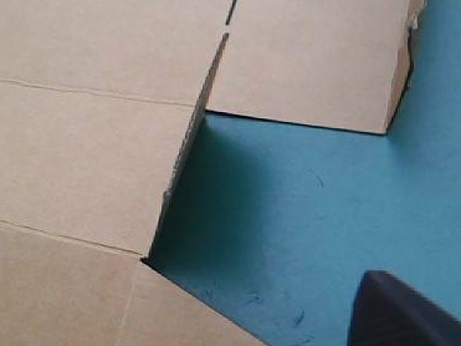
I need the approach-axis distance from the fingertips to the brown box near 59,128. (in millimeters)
270 mm
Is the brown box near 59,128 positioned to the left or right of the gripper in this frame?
left
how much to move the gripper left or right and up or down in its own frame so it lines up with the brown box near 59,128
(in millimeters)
left by 56 mm; down by 54 mm
